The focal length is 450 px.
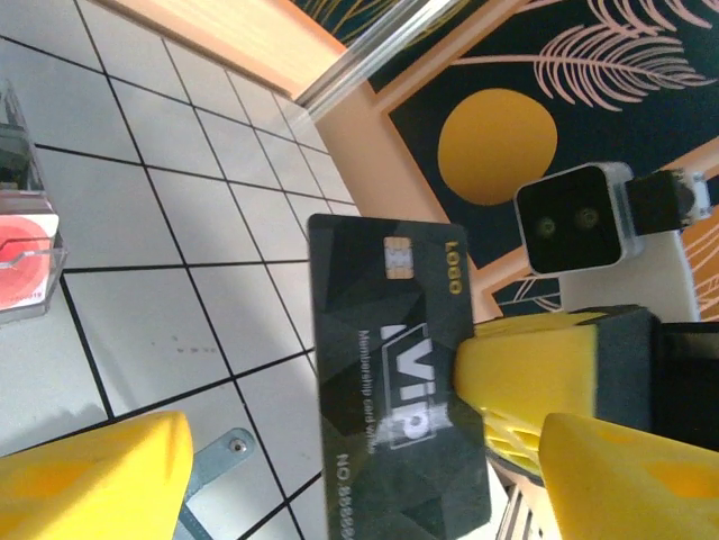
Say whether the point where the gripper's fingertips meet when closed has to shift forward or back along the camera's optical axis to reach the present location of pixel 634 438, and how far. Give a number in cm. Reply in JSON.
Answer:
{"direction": "back", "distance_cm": 1.7}

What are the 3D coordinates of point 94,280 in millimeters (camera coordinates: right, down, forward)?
(-175, 5, 294)

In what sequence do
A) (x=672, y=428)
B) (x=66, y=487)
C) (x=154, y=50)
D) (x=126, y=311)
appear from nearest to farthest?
1. (x=66, y=487)
2. (x=672, y=428)
3. (x=126, y=311)
4. (x=154, y=50)

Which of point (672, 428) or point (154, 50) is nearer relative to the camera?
point (672, 428)

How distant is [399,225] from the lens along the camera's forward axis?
0.120 metres

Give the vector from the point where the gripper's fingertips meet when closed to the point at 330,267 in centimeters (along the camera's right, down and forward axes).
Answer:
(-0.8, -3.5, 1.2)

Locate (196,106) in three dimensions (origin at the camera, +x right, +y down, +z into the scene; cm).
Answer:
(-18.1, -18.7, 49.7)

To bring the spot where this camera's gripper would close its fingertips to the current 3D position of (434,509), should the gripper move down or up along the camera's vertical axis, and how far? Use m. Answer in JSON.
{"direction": "down", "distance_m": 0.028}

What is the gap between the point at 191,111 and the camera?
1.589 ft

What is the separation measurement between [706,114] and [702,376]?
1.941 feet

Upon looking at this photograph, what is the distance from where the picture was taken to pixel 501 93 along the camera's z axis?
0.683m

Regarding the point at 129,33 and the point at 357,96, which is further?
the point at 357,96

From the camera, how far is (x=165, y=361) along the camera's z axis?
306 millimetres

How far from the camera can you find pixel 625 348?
5.21 inches

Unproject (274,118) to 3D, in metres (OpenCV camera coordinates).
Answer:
(-0.121, -0.225, 0.649)

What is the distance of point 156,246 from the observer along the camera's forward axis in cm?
35.1

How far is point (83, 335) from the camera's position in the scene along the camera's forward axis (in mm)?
270

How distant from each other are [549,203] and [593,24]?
0.593m

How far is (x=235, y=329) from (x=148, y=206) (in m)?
0.124

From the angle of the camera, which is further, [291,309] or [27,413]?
[291,309]

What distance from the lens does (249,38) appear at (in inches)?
24.64

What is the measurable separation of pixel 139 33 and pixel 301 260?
303mm

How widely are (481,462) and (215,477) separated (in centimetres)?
21.3

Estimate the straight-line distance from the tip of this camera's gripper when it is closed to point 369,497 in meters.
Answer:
0.025

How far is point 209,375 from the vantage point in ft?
1.084

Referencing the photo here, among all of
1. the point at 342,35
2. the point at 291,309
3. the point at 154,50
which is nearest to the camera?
the point at 291,309

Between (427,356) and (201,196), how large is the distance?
36.3 centimetres
